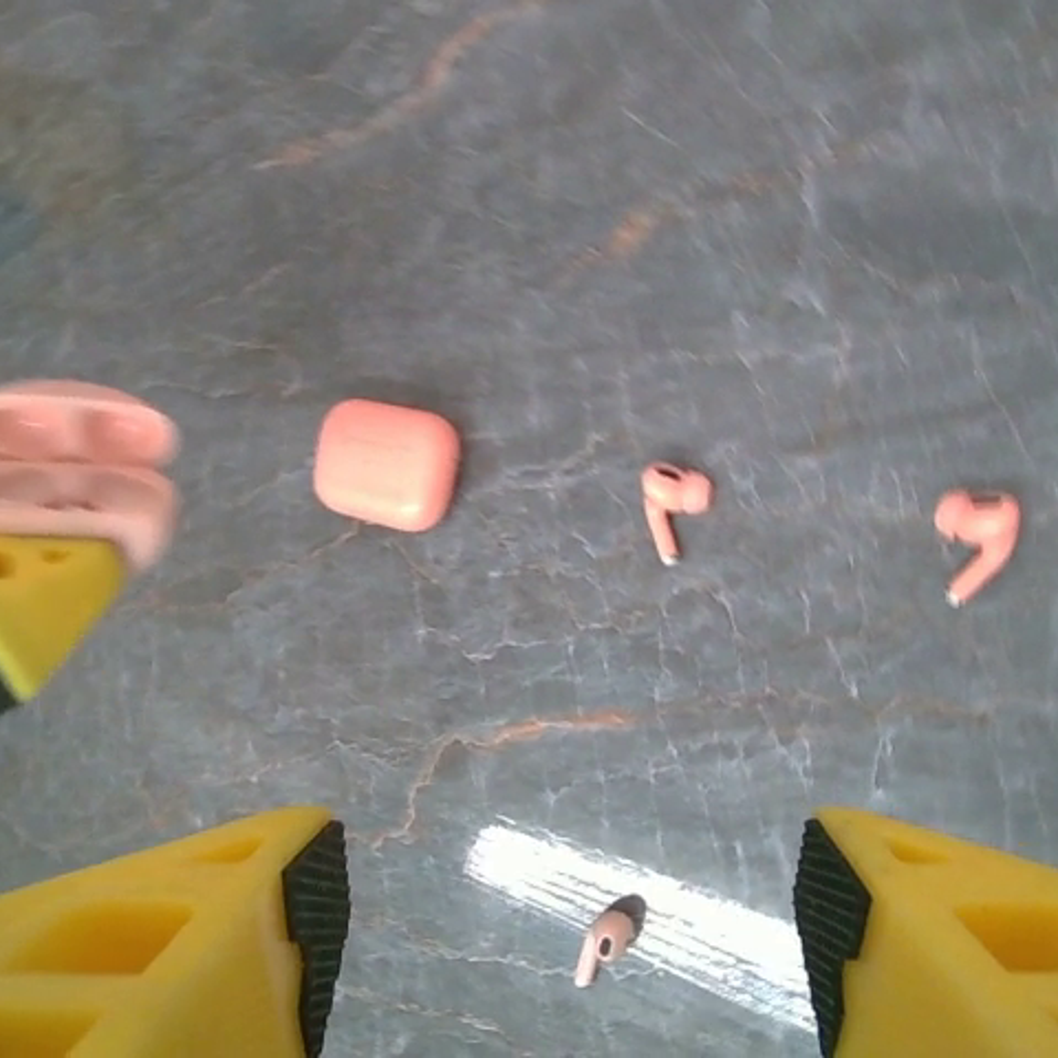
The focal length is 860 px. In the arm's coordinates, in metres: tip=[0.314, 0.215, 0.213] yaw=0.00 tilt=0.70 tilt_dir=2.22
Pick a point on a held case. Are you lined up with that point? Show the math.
Held case: at (65, 463)
Where the gripper would land, going straight down: (853, 686)
Gap right in the image ≈ -0.164 m
Gap up in the image ≈ 0.060 m
Image right, in the arm's axes = (cos(yaw), sin(yaw)) = (cos(0.00), sin(0.00)) = (1.000, 0.000)
Image up, in the arm's axes = (-sin(yaw), cos(yaw)) = (0.000, 1.000)
Move = gap right · image right + gap up · image up = -0.164 · (1.000, 0.000) + 0.060 · (0.000, 1.000) = (-0.164, 0.060) m
Target = tip + move = (0.314, 0.215) + (-0.164, 0.060) = (0.150, 0.275) m
Length of the move = √((-0.164)² + 0.060²) = 0.175 m
Lined up (within 0.02 m)? 0.175 ≥ 0.02, so no
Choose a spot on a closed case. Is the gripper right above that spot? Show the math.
Closed case: at (386, 463)
Where the gripper would land, going straight down: (853, 686)
Gap right in the image ≈ -0.159 m
Gap up in the image ≈ 0.076 m
Image right, in the arm's axes = (cos(yaw), sin(yaw)) = (cos(0.00), sin(0.00)) = (1.000, 0.000)
Image up, in the arm's axes = (-sin(yaw), cos(yaw)) = (0.000, 1.000)
Move = gap right · image right + gap up · image up = -0.159 · (1.000, 0.000) + 0.076 · (0.000, 1.000) = (-0.159, 0.076) m
Target = tip + move = (0.314, 0.215) + (-0.159, 0.076) = (0.155, 0.291) m
Length of the move = √((-0.159)² + 0.076²) = 0.176 m
Lined up (within 0.02 m)? 0.176 ≥ 0.02, so no
